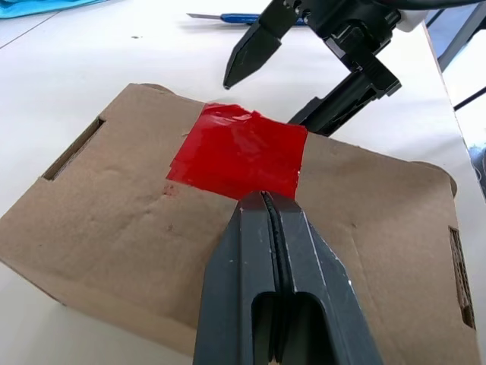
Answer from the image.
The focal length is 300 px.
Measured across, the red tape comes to 48 millimetres.
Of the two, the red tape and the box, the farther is the red tape.
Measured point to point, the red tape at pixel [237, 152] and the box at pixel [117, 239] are 56 millimetres apart.
